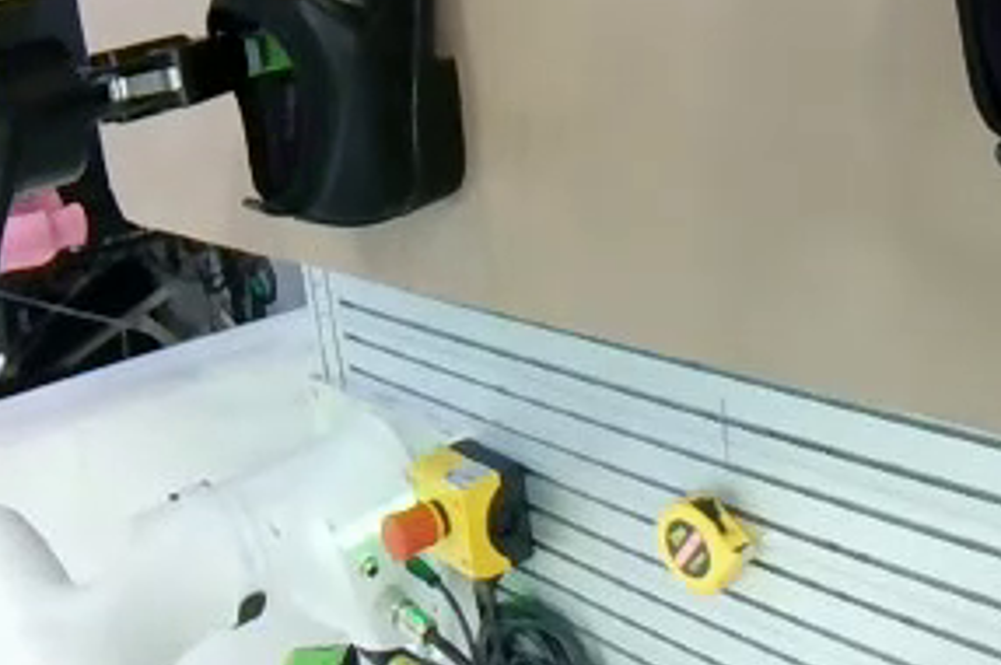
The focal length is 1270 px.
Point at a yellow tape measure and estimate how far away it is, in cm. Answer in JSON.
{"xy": [705, 544], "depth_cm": 75.7}
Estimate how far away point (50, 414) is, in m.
1.98
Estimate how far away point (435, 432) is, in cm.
101.0
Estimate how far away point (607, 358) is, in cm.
81.5
